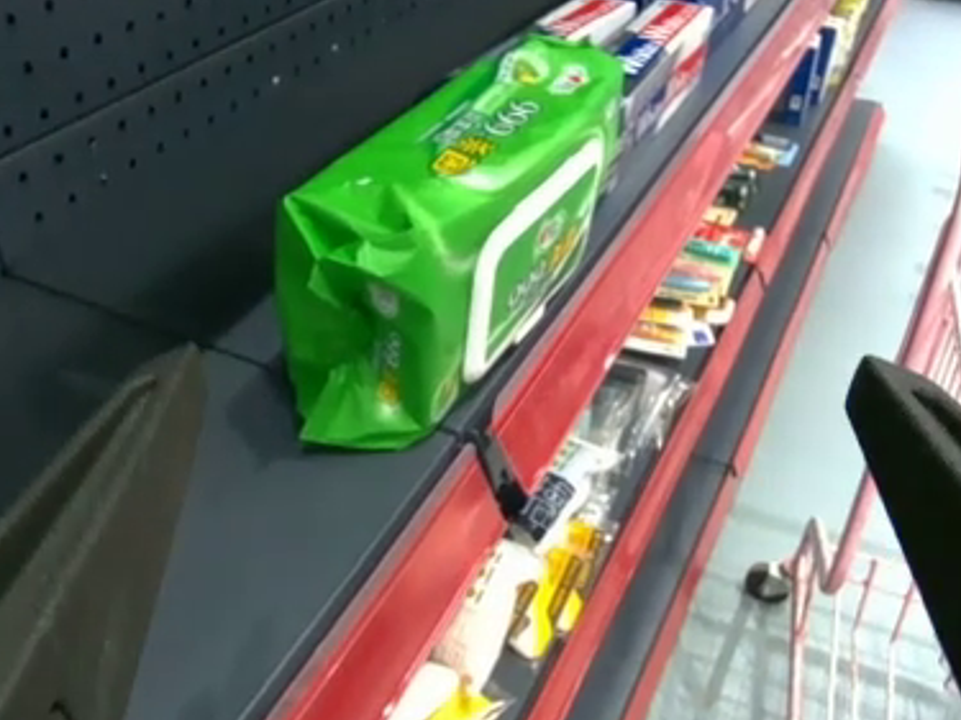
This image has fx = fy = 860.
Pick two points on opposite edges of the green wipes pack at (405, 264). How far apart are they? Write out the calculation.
True size ≈ 21.0 cm
Endpoints: (293, 385), (603, 51)
Size in pixels = √((603 − 293)² + (385 − 51)²) = 456 px
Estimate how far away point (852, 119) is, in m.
2.226
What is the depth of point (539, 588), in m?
0.738
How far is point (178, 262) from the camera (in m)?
0.462
